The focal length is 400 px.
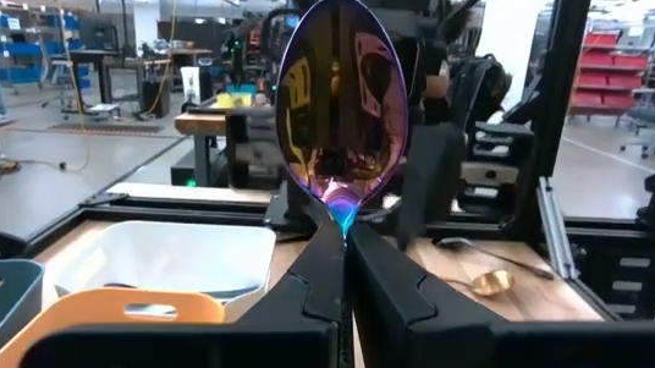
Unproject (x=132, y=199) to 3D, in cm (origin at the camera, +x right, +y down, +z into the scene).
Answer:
(-35.0, 2.8, 69.5)

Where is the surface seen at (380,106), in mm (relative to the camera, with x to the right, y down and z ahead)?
(15, -22, 111)

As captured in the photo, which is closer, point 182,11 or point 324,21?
point 324,21

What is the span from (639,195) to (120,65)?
18.080 ft

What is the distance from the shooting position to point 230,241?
1.526ft

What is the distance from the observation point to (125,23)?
4687mm

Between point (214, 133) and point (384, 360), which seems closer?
point (384, 360)

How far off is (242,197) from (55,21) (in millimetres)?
5396

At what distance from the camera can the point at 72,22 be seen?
15.292ft

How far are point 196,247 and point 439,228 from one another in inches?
14.94

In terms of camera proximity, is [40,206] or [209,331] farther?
[40,206]

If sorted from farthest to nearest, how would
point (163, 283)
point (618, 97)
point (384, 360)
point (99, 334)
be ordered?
1. point (618, 97)
2. point (163, 283)
3. point (384, 360)
4. point (99, 334)

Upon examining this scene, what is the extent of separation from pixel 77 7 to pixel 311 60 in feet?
19.043

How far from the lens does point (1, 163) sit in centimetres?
325.0

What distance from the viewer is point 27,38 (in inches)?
182.74

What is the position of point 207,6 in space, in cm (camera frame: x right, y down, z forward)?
(-149.1, -219.3, 476.6)

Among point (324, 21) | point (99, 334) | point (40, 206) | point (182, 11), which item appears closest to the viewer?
point (99, 334)

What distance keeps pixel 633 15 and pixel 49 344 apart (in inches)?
250.52

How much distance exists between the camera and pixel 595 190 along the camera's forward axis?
324.6 centimetres

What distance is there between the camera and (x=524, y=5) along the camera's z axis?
376.4 cm

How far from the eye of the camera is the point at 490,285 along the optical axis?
1.655 feet

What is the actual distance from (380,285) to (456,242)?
59.2 cm

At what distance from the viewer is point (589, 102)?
5.395m
